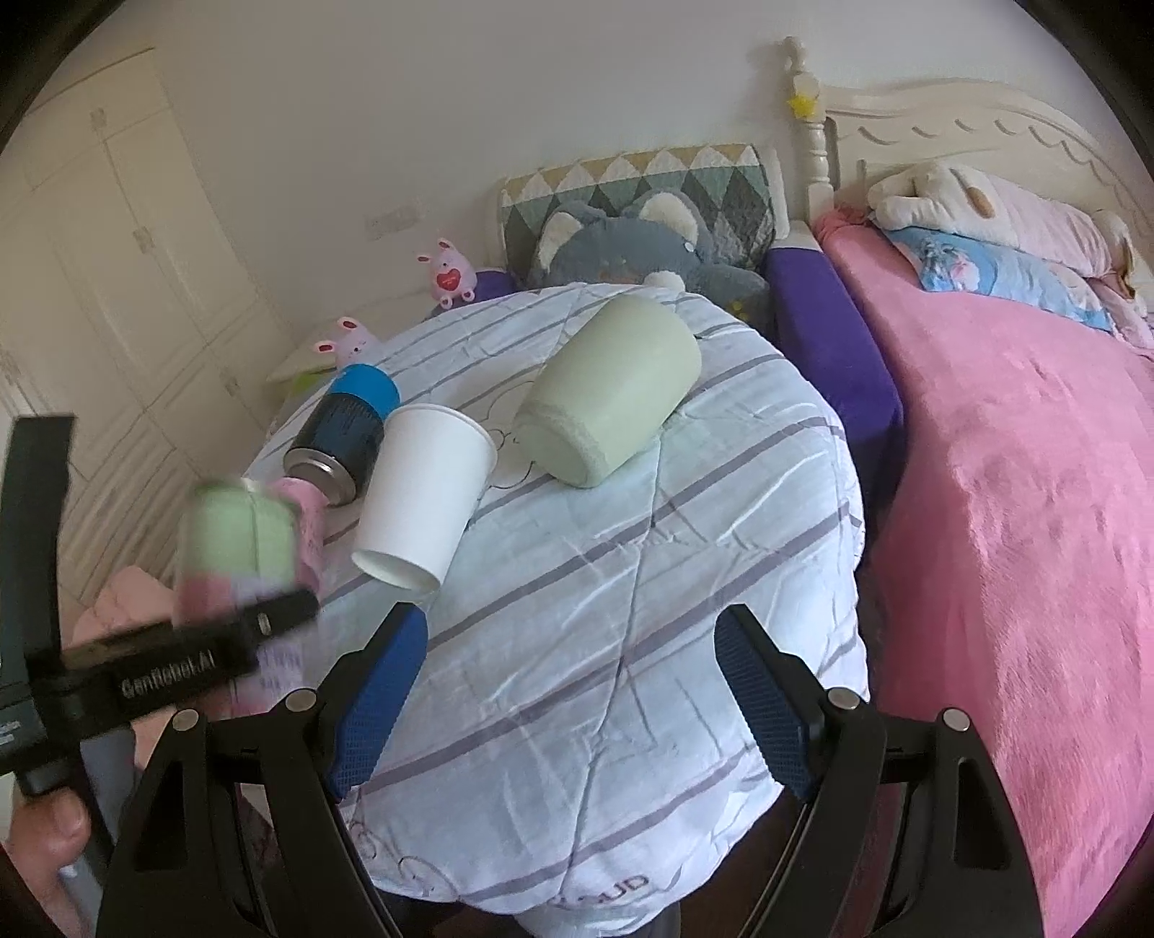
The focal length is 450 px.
Query: One person says the white paper cup seen at (425,491) is left of the pale green cup seen at (614,390) in the camera view; another says right. Which word did the correct person use: left or right?
Result: Left.
Query: Which side of the white paper cup seen at (425,491), left or right in the camera view, faces away from the pale green cup seen at (614,390)?
Result: Left.
